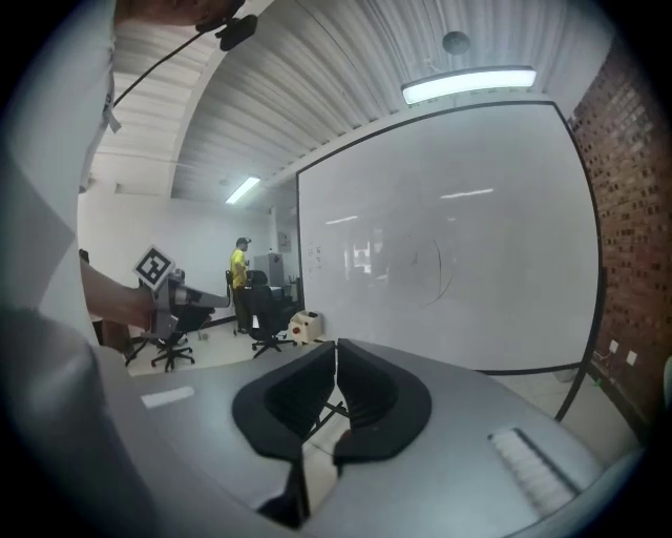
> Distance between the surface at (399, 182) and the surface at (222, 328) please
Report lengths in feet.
12.6
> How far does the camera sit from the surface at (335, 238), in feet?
2.1
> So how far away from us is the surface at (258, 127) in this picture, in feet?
4.9
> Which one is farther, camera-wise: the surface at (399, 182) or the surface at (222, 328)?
surface at (222, 328)
